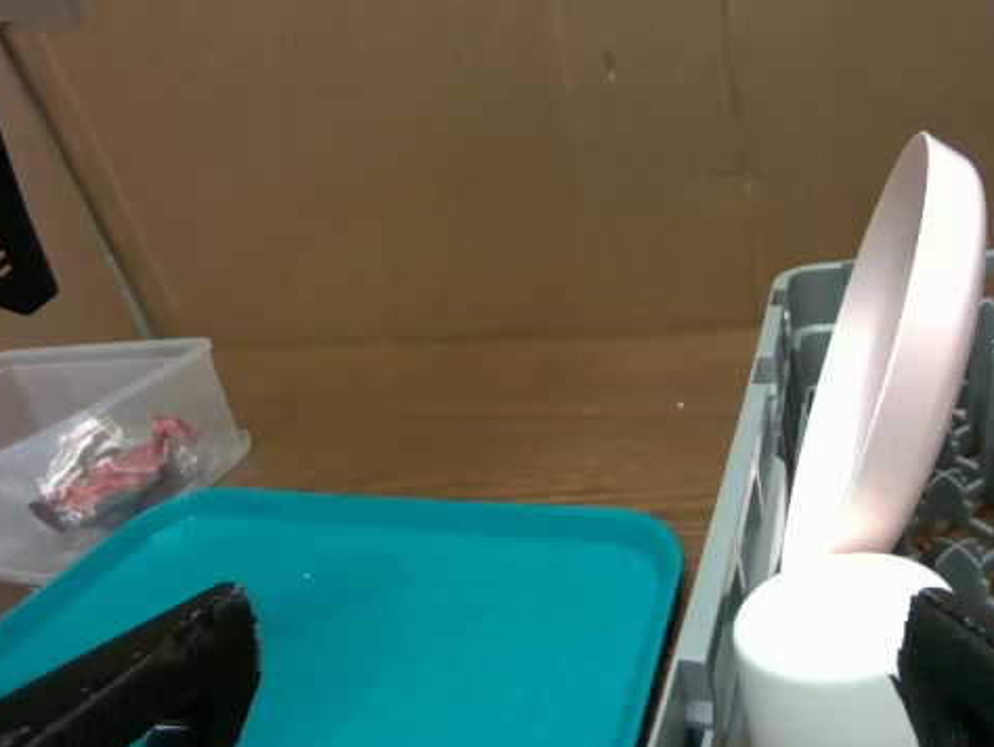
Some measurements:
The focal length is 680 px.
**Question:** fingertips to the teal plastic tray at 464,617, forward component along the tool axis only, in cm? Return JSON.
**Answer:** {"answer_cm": 20.2}

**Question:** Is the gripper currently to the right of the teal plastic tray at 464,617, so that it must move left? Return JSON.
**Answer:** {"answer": true}

